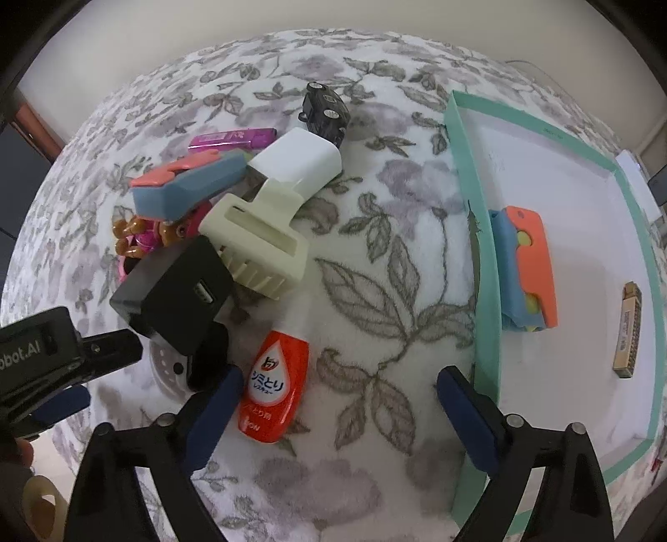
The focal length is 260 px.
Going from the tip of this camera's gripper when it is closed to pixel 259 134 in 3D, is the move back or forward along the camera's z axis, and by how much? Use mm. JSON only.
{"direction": "forward", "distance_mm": 27}

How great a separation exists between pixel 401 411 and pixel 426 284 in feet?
0.220

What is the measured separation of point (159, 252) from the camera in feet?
0.309

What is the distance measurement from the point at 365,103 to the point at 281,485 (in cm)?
27.6

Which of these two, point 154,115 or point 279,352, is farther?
point 154,115

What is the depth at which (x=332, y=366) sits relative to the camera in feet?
0.403

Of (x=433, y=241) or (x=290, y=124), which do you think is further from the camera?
(x=290, y=124)

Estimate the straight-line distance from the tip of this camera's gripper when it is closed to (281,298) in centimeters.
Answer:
4.6

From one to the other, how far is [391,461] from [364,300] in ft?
0.280

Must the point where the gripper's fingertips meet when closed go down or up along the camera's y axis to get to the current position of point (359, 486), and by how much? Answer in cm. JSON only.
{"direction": "down", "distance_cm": 6.2}

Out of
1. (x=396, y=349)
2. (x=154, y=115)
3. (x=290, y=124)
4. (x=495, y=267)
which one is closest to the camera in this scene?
(x=495, y=267)

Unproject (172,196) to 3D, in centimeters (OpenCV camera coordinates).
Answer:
(-7.1, -4.2, 8.8)

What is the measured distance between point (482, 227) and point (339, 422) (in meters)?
0.121

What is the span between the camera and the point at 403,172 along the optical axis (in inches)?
5.93

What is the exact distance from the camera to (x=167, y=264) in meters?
0.078

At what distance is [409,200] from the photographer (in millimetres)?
145

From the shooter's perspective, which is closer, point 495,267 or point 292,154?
point 495,267

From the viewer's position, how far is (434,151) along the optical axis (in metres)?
0.155

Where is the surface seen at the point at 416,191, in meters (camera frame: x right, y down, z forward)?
(0.049, -0.064, 0.146)

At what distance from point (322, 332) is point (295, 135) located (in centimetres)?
11.7

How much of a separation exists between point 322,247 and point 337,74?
0.203 meters

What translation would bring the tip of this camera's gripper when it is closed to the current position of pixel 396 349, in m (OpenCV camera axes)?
(0.028, -0.009, -0.006)

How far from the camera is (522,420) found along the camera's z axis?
0.062m

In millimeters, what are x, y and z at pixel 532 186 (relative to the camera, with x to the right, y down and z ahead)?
(148, -82, 142)

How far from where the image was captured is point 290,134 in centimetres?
13.4

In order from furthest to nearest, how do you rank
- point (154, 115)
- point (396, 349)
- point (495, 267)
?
1. point (154, 115)
2. point (396, 349)
3. point (495, 267)

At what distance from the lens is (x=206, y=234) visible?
0.299 ft
